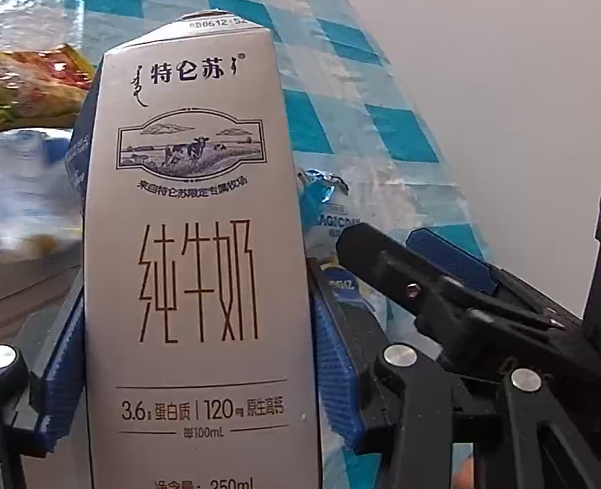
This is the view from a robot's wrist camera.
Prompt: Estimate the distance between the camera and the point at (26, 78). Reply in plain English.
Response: 0.152 m, roughly.

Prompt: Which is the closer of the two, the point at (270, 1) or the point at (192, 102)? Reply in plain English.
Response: The nearer one is the point at (192, 102).

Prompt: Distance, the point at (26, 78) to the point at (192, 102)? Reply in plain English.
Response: Looks like 0.103 m.

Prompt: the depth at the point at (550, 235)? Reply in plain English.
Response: Its depth is about 0.512 m.

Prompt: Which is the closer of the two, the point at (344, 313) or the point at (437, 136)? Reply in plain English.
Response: Looks like the point at (344, 313).

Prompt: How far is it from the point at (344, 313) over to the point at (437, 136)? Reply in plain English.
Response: About 0.619 m apart.

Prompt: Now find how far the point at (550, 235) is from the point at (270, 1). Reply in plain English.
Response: Looks like 0.442 m.

